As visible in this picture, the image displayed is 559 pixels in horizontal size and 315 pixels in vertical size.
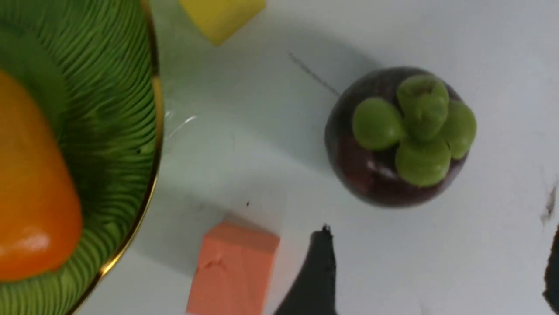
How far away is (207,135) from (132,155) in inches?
1.66

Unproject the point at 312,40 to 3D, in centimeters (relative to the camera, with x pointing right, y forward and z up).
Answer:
(1.4, 22.2, 7.0)

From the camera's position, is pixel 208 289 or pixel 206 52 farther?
pixel 206 52

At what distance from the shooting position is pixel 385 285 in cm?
21.9

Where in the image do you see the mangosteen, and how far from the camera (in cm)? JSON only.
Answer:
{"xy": [392, 140], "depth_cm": 15.9}

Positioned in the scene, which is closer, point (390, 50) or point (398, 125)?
point (398, 125)

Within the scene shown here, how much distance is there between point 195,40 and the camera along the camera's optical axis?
0.750ft

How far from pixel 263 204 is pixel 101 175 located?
0.299 feet

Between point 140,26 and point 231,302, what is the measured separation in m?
0.142

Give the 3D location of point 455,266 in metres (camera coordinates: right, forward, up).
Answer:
(0.091, 0.215, -0.055)

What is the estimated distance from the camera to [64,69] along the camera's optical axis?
0.231 metres

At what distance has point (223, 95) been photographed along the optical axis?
0.227 m

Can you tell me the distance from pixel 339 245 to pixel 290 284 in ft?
0.118

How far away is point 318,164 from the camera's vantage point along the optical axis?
22.2 cm

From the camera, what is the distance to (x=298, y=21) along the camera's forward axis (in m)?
0.223

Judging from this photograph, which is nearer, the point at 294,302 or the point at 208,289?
the point at 294,302

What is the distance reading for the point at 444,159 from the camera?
15.6 cm

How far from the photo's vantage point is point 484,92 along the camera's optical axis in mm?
213
